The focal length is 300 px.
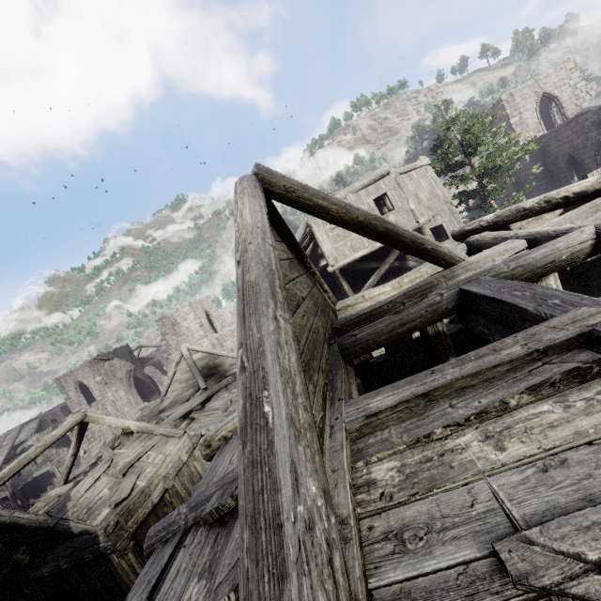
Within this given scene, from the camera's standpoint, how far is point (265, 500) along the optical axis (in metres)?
1.31

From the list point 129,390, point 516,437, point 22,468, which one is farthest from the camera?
point 129,390

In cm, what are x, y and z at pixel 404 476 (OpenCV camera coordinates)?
(71, 121, 206)

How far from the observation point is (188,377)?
24344 mm

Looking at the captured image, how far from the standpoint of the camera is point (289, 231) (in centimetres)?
595

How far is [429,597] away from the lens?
4.55 ft

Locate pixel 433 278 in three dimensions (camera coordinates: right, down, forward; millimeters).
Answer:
(2736, -454, 6188)

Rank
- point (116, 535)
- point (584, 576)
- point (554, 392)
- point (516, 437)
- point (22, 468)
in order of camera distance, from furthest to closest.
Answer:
point (22, 468), point (116, 535), point (554, 392), point (516, 437), point (584, 576)

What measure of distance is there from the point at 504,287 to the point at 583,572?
3.32 m

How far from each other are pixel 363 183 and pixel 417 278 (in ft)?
25.1

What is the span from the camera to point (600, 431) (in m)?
1.72

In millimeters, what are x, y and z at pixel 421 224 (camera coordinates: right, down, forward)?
(5685, -3561, 14156)

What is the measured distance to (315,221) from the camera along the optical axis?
1505cm

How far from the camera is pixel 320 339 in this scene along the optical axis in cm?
450

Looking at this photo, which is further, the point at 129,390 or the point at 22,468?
the point at 129,390

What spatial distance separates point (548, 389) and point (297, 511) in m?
2.01

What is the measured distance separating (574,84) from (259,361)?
37009mm

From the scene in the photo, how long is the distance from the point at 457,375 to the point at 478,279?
263 centimetres

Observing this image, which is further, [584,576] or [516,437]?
[516,437]

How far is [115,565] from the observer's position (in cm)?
980

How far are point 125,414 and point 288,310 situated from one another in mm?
39437

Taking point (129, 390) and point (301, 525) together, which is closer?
point (301, 525)

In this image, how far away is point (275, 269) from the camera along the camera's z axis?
8.98 ft
